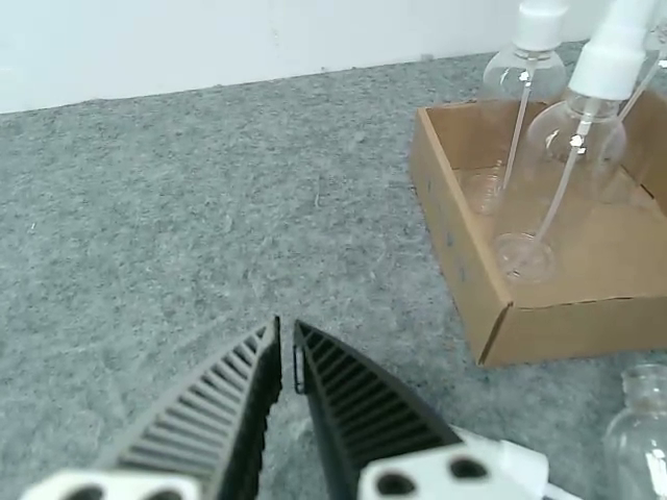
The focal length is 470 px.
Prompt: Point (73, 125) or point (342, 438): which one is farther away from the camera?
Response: I think point (73, 125).

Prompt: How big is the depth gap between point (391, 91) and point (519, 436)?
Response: 0.20 m.

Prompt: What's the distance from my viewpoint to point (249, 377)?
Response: Around 0.10 m.

